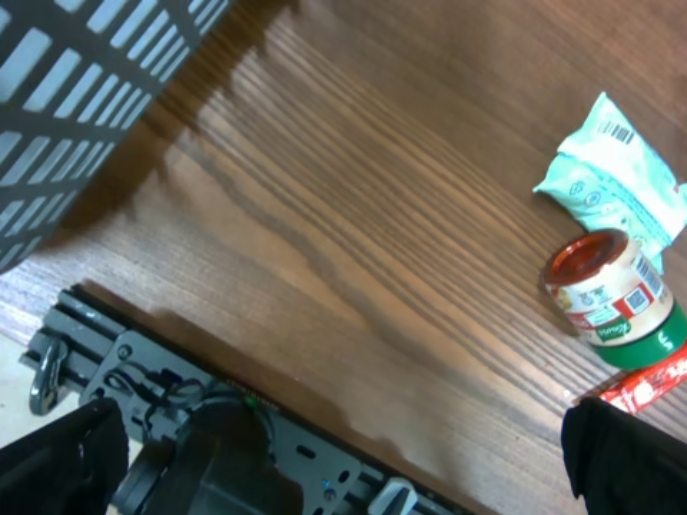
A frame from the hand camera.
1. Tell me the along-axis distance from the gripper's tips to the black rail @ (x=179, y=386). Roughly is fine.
7 inches
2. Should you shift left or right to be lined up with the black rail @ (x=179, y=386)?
Left
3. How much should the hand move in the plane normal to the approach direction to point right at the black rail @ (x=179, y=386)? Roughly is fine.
5 inches left, 6 inches down
